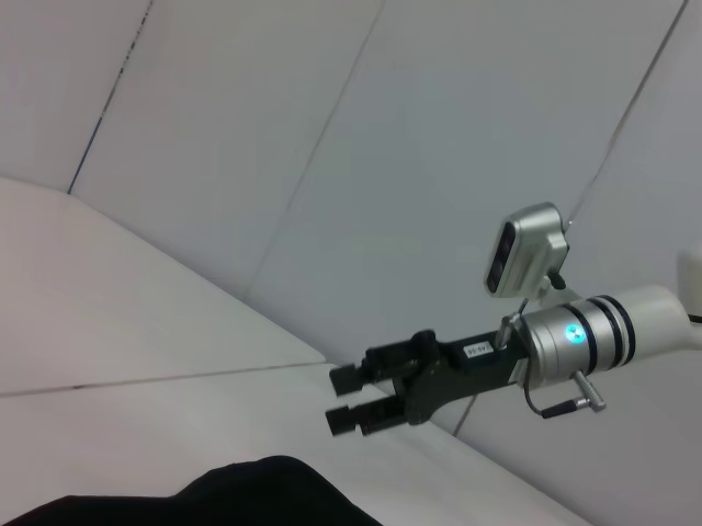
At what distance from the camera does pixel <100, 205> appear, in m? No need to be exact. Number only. 1.07
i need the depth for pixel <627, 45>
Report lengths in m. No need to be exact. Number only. 0.78
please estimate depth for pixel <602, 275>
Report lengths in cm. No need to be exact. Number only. 78
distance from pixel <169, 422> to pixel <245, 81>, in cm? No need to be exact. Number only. 60
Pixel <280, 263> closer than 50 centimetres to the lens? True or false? false
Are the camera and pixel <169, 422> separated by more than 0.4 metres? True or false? true
